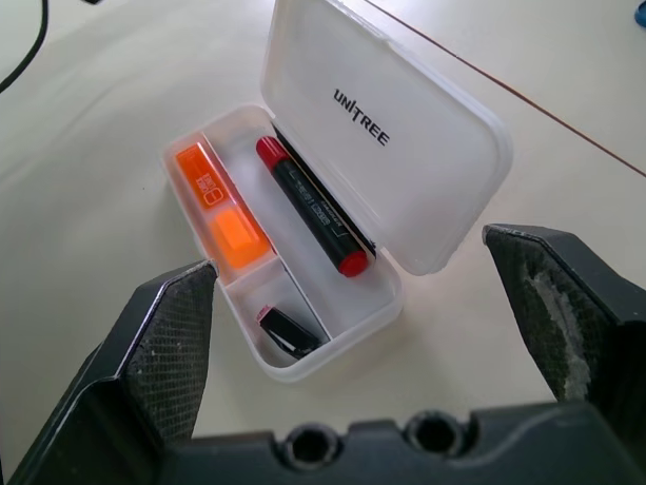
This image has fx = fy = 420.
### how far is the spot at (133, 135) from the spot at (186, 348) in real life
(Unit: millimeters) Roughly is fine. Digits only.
295

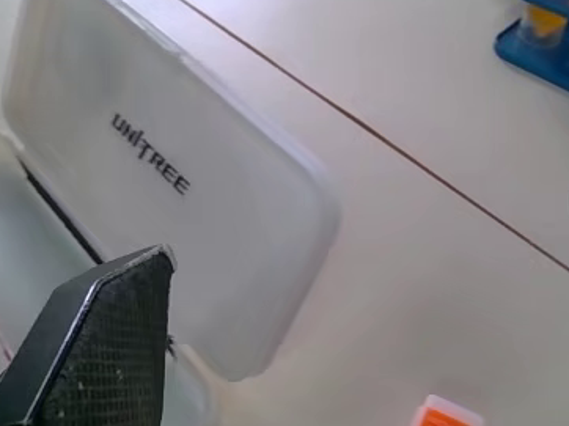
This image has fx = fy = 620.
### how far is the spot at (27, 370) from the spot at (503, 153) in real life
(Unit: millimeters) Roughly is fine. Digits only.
325

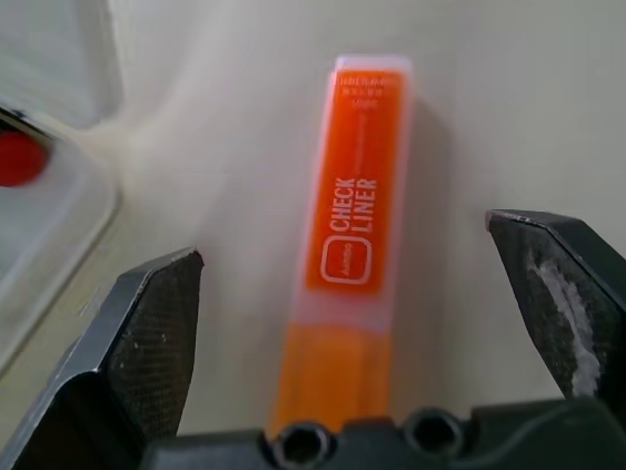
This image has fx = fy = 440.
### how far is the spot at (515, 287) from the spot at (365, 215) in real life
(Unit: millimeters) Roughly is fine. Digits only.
38

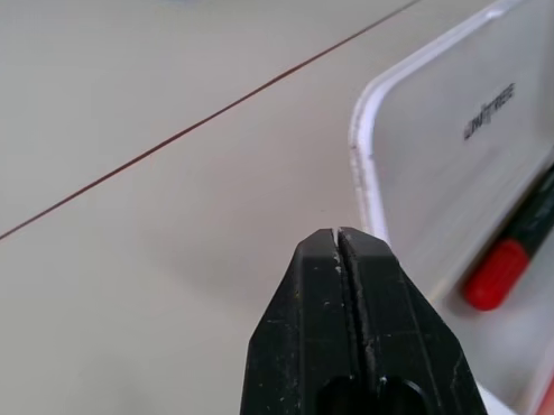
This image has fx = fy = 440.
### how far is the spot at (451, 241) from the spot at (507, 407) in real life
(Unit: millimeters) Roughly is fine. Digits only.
67

